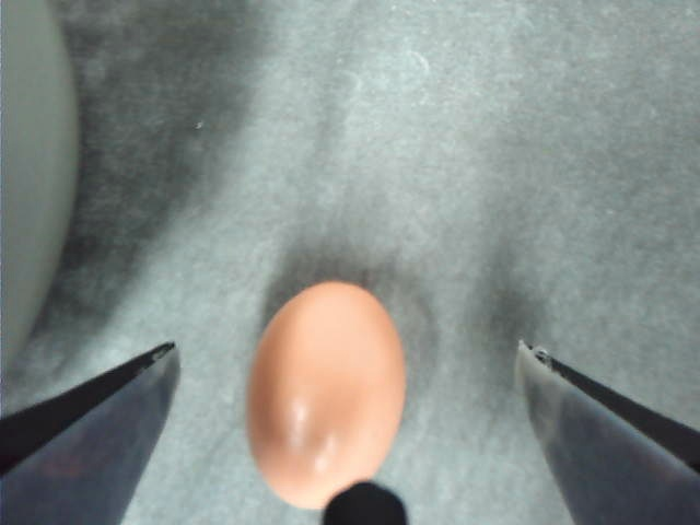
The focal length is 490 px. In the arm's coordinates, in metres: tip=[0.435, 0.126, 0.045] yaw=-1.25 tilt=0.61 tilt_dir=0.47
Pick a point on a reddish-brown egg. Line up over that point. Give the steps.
Reddish-brown egg: pixel (327, 394)
Where the gripper would land: (358, 356)
Gap right in the picture ≈ -0.007 m
Gap up in the picture ≈ -0.010 m
Picture right, in the arm's axes = (cos(yaw), sin(yaw)) = (cos(-1.25), sin(-1.25)) = (0.315, -0.949)
Picture up, in the arm's axes = (-sin(yaw), cos(yaw)) = (0.949, 0.315)
Move = gap right · picture right + gap up · picture up = -0.007 · (0.315, -0.949) + (-0.010) · (0.949, 0.315) = (-0.012, 0.003) m
Goal = tip + move = (0.435, 0.126) + (-0.012, 0.003) = (0.423, 0.129) m
Length of the move = √((-0.012)² + 0.003²) = 0.012 m
Lined up before moving (within 0.02 m)? 0.012 < 0.02, so yes
